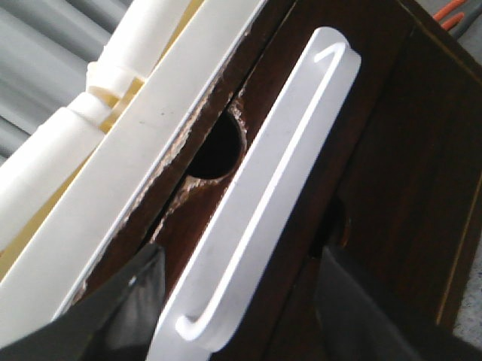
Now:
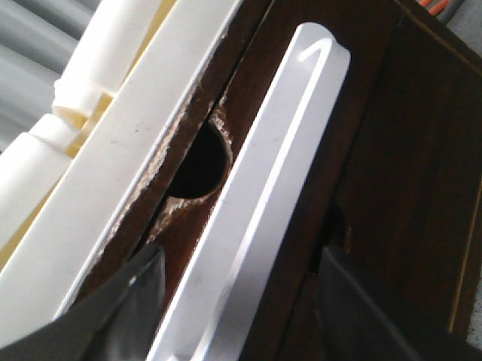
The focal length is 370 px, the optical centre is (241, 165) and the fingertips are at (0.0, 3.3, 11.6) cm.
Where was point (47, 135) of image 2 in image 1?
[83, 111]
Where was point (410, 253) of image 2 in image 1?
[404, 247]
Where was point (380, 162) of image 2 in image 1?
[382, 160]
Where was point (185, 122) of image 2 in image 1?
[206, 109]
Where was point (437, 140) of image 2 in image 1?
[437, 145]
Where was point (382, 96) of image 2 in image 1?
[388, 100]
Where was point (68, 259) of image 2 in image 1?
[96, 222]
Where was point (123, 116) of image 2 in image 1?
[152, 99]
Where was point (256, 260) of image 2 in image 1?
[262, 239]
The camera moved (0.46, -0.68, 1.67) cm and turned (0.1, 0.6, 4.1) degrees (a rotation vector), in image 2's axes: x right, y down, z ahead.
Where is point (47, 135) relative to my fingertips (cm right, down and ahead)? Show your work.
Same point in image 1: (83, 111)
Lens distortion: small
With the camera's turn undone = (83, 111) rotated by (-0.1, -0.6, -4.1) degrees = (75, 123)
Disparity in x = 75 - 47 = 28 px
Pixels from centre = 75 - 241 = -166 px
Depth = (focal length * move right - pixels from centre * move ahead) / disparity = (370 * 0.46 - (-166) * 1.67) / 28 = (170.2 - (-277.22)) / 28 = 447.42 / 28 = 16.0 cm
Right of the camera = (x - centre x) * depth / focal length = (47 - 241) * 16.0 / 370 = -8.4 cm
Down from the camera = (y - centre y) * depth / focal length = (135 - 165) * 16.0 / 370 = -1.3 cm
Offset = (right, down, depth) - fingertips = (-8.4, -1.3, 16.0) - (0.0, 3.3, 11.6) = (-8.4, -4.6, 4.4) cm
Between the fingers? no
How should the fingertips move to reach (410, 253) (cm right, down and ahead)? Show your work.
Same point in image 1: (404, 247)
Lens distortion: small
With the camera's turn undone = (404, 247) rotated by (-0.1, -0.6, -4.1) degrees = (405, 236)
Disparity in y = 236 - 253 = -17 px
Pixels from centre = 236 - 165 = 71 px
Depth = (focal length * move down - pixels from centre * move ahead) / disparity = (370 * (-0.68) - 71 * 1.67) / (-17) = (-251.6 - 118.57) / (-17) = -370.17 / (-17) = 21.8 cm
Right of the camera: about 9.8 cm
Down from the camera: about 5.1 cm
Offset = (right, down, depth) - fingertips = (9.8, 5.1, 21.8) - (0.0, 3.3, 11.6) = (9.8, 1.8, 10.2) cm
Between the fingers? no
